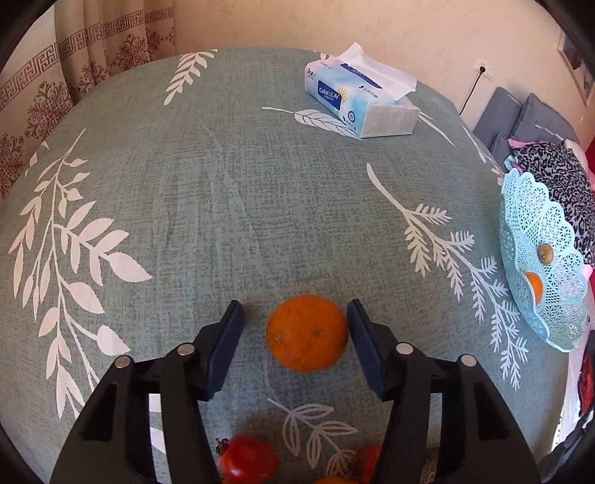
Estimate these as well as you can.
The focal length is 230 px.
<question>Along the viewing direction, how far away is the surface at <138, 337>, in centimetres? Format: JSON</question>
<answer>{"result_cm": 10.5}</answer>
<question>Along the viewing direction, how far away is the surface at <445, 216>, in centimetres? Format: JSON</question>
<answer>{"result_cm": 18.2}</answer>
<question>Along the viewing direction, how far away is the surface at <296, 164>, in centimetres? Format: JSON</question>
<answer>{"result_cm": 18.1}</answer>
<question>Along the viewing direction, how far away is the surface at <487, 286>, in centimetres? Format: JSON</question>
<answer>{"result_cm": 15.3}</answer>
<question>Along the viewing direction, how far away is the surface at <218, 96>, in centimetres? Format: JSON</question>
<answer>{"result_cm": 22.5}</answer>
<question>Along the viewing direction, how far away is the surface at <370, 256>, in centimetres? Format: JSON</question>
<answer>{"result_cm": 15.1}</answer>
